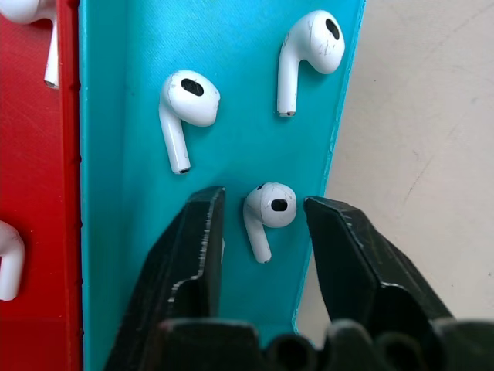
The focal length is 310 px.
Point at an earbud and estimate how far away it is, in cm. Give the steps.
Pixel: (189, 97)
Edges: (174, 172), (194, 72)
Size in the image = sqrt((194 - 174)^2 + (172 - 72)^2) = 102 px
True size: about 3.1 cm
Depth = focal length * true size / size in the image = 310 * 3.1 / 102 = 9.4 cm
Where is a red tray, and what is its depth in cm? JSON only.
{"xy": [40, 158], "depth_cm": 9.6}
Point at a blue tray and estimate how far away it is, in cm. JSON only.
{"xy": [136, 42], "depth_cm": 9.0}
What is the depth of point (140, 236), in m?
0.11
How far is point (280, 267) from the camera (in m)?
0.12
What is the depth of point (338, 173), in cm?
11.4
